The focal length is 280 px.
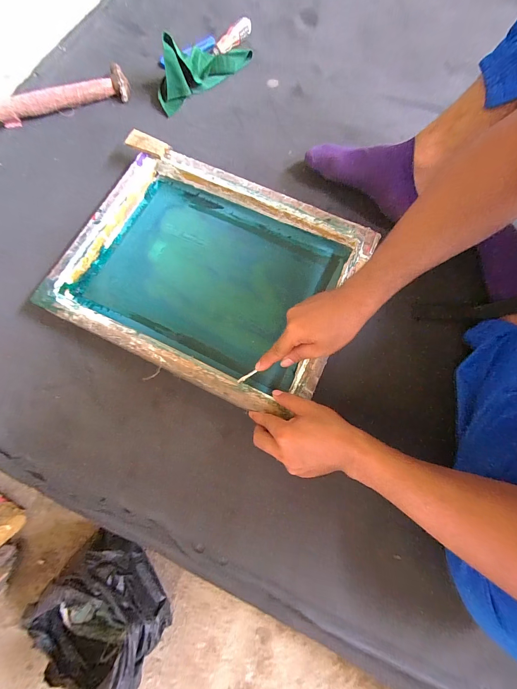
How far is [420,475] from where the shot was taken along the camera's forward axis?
295 mm

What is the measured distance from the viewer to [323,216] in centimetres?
48.5

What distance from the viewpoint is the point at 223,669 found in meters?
0.403

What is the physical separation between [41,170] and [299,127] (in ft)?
1.674

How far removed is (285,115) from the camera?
1.895ft

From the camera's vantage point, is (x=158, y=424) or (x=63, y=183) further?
(x=63, y=183)

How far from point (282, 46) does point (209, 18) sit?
7.10 inches

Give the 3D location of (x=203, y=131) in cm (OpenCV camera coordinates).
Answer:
(-11.0, -42.8, 56.5)

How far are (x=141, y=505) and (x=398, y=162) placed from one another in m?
0.651

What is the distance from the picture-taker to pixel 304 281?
19.55 inches

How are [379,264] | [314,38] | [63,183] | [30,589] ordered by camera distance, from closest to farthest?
[379,264]
[30,589]
[63,183]
[314,38]

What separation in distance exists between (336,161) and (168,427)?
1.727 feet

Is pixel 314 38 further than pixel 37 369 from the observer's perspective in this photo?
Yes

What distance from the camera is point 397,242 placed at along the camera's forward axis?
0.326m

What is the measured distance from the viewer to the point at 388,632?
35.9cm

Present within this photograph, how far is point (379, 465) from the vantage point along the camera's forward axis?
0.314 m

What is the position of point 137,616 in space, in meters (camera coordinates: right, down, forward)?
(-0.145, 0.327, 0.338)

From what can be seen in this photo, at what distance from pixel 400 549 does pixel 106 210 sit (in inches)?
27.42

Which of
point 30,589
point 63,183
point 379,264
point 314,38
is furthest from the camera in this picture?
point 314,38

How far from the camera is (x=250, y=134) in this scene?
56.5 cm

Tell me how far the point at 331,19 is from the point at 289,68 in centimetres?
18.7

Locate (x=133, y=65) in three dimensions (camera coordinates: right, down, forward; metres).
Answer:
(-0.270, -0.603, 0.609)
